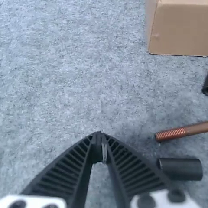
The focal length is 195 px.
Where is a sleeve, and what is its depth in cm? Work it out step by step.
Pixel: (179, 169)
Endpoints: (179, 180), (180, 158)
Span in the image = sqrt((180 - 179)**2 + (180 - 158)**2) = 22 px
Physical span ~ 1.7 cm
Depth = focal length * physical span / span in the image = 195 * 1.7 / 22 = 15.1 cm
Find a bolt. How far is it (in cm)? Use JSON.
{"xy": [196, 128], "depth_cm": 18.0}
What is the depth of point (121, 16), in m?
0.275
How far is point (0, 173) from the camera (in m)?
0.172
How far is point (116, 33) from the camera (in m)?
0.258
